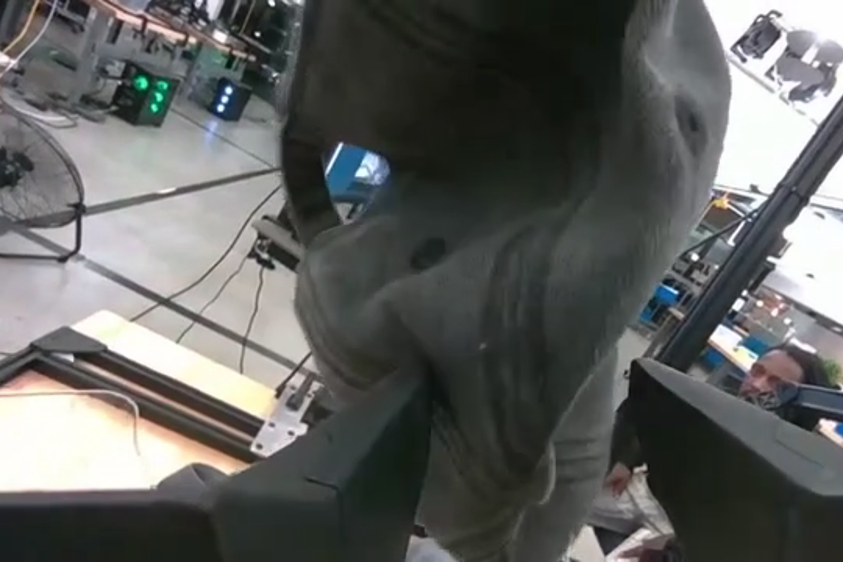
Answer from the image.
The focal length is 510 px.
How far am I from the cloth located at [539, 108], measured at the fingertips, in mm? Number only.
57
